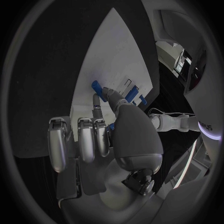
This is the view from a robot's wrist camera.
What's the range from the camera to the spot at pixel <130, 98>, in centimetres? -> 19.6 cm
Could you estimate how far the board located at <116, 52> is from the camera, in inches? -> 4.0 in
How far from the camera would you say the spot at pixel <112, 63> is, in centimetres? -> 11.5 cm
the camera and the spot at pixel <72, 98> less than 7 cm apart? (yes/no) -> No
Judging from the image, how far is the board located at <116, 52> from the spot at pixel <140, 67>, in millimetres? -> 102 mm
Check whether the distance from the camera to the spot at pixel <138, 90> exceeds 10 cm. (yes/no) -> Yes
